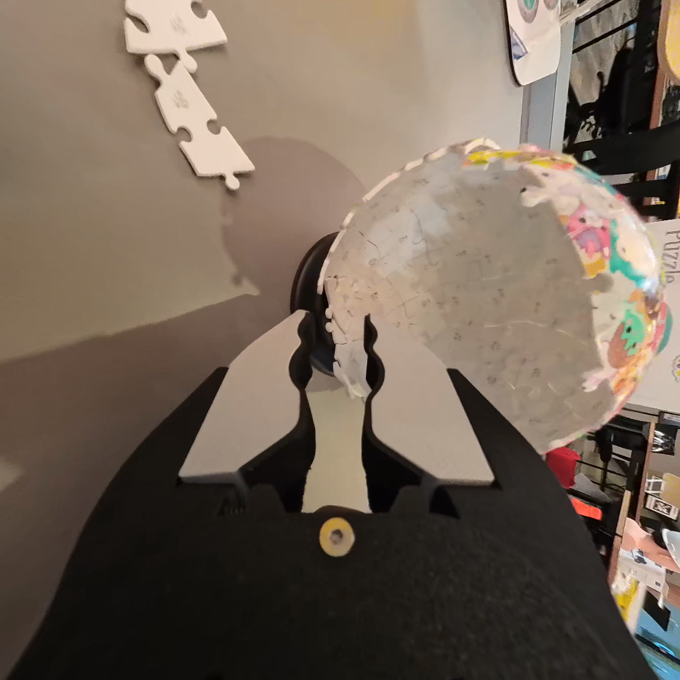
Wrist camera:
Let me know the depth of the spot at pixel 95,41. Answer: Close to 9.3 cm.
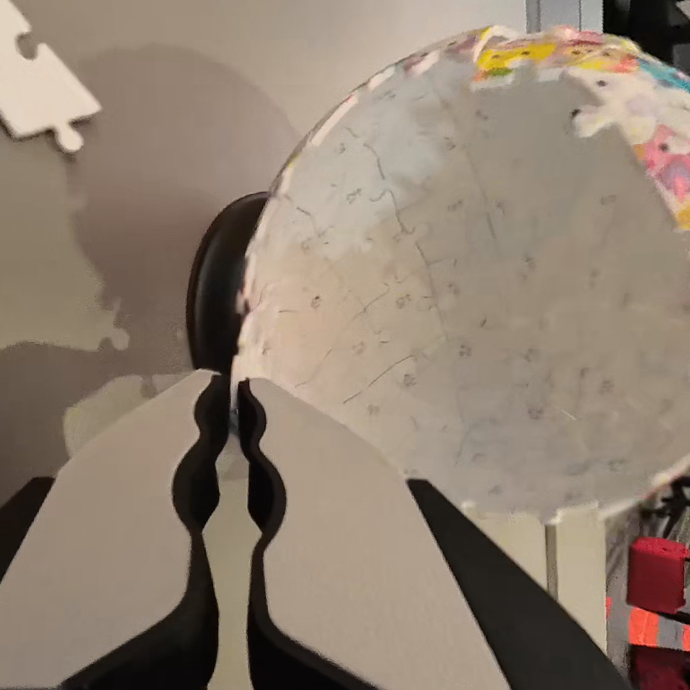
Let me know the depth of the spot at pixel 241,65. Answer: Close to 20.0 cm.
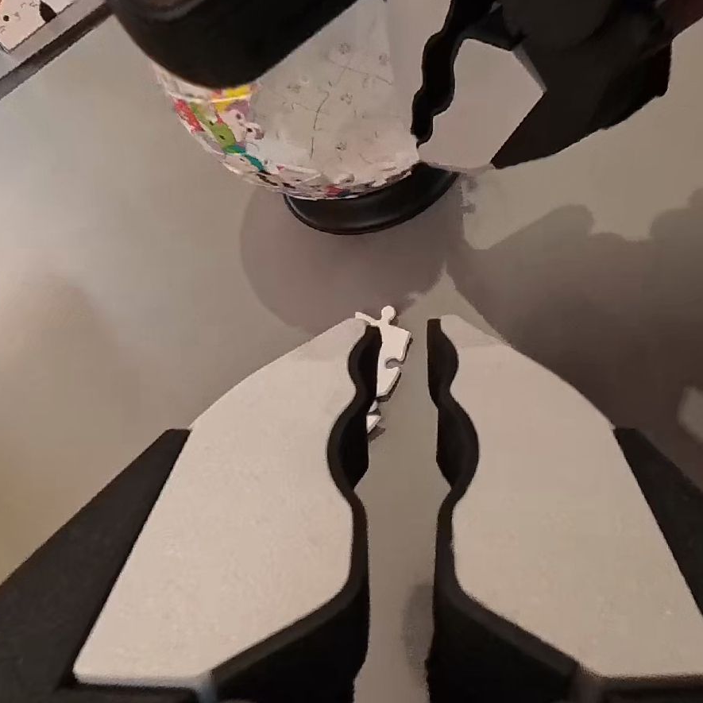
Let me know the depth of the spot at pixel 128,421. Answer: Close to 27.6 cm.
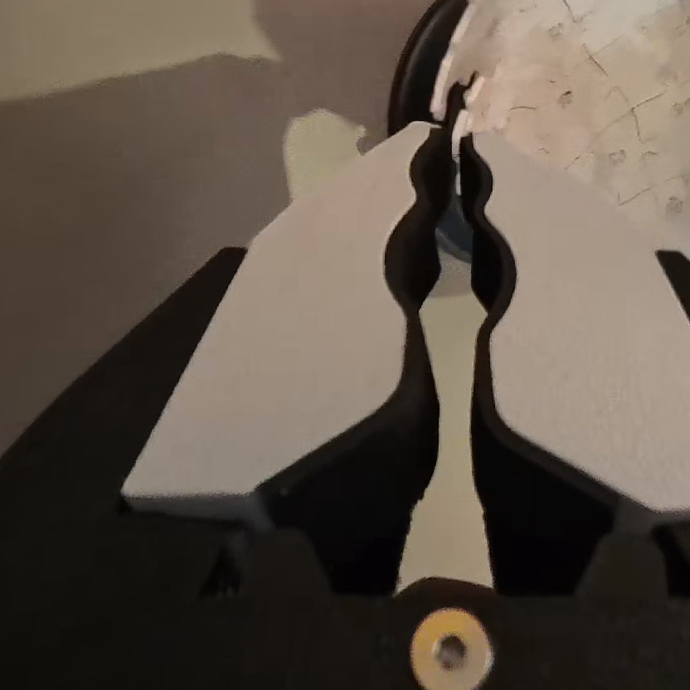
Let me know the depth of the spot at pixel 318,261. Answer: Close to 9.3 cm.
